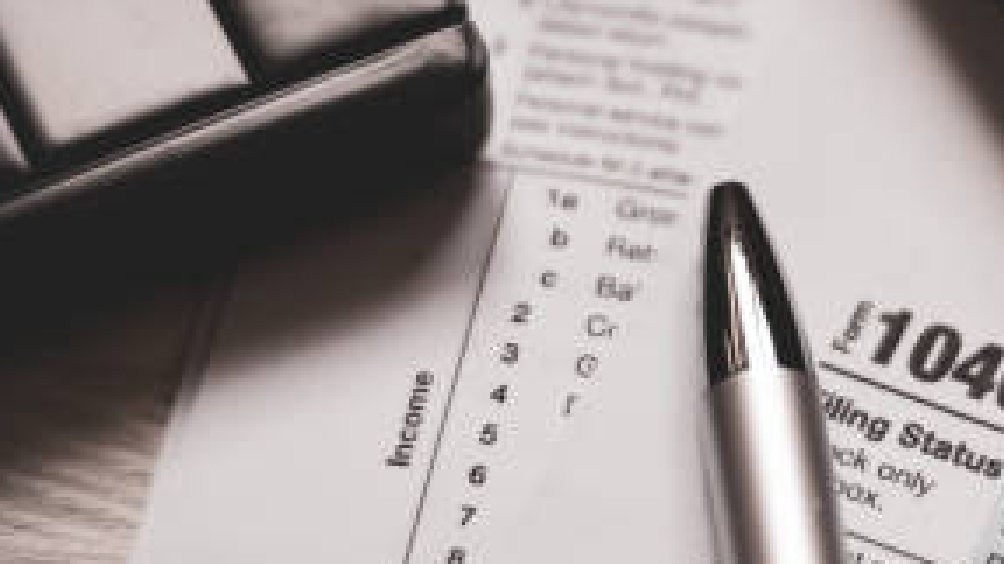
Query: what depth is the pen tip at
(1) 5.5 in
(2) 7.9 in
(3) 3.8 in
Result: (2)
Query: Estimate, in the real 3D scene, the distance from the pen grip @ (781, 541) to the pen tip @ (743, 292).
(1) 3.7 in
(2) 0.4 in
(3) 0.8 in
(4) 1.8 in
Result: (3)
